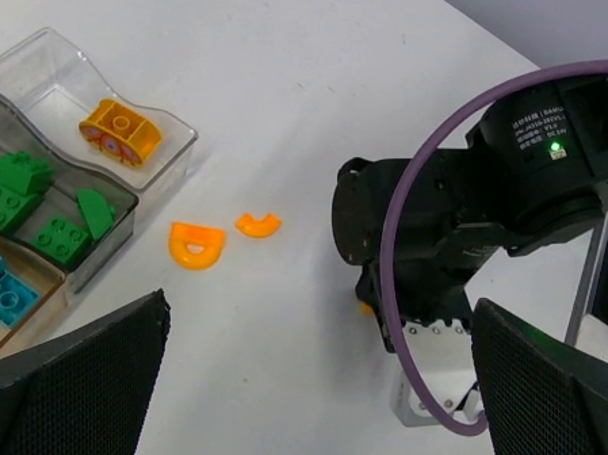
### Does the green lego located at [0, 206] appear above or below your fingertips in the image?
above

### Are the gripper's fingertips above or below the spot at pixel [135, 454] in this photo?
above

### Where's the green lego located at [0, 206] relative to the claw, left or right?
left

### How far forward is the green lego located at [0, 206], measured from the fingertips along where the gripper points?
about 205 millimetres

